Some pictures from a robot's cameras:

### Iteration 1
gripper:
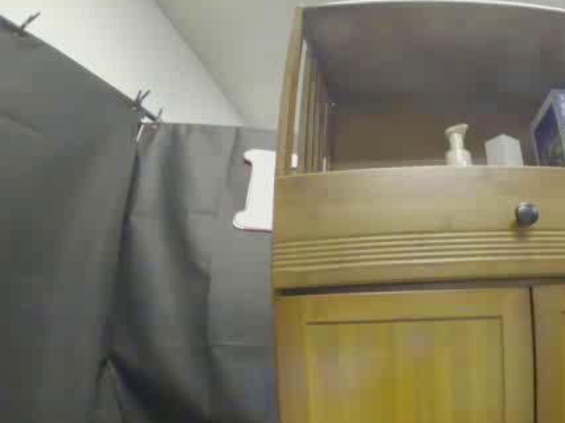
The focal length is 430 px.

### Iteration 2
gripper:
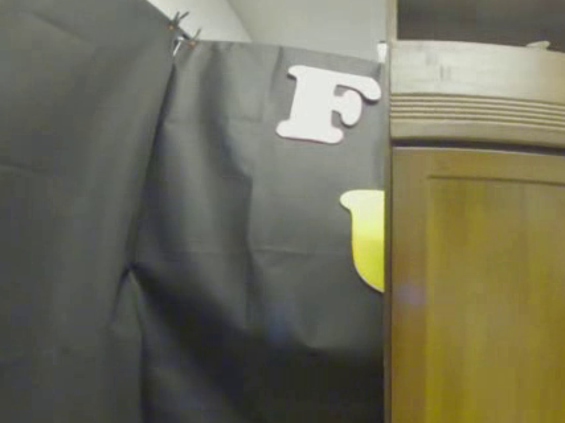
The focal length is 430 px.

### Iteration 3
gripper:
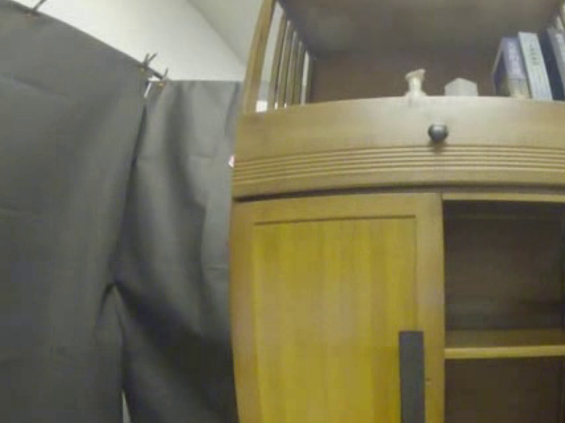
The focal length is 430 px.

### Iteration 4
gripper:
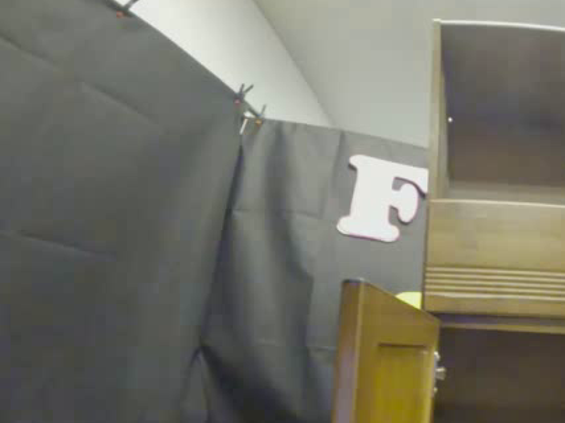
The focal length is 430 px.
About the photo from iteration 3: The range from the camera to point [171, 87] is 1017 millimeters.
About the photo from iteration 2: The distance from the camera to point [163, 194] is 881 millimeters.
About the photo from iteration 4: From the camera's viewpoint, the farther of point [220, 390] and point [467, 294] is point [220, 390].
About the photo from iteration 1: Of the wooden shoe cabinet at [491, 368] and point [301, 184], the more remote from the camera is point [301, 184].
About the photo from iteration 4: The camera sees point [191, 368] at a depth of 1002 millimeters.
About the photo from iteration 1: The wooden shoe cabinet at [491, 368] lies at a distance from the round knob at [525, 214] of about 157 millimeters.
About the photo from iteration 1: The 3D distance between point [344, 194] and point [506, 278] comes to 167 millimeters.
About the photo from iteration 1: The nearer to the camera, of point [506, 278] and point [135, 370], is point [506, 278].
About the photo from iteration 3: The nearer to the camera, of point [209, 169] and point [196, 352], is point [196, 352].
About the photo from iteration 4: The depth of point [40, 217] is 820 millimeters.
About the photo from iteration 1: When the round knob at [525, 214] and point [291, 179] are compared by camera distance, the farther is point [291, 179].
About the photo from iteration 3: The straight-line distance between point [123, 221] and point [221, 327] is 348 millimeters.
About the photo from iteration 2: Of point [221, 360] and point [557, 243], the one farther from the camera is point [221, 360].
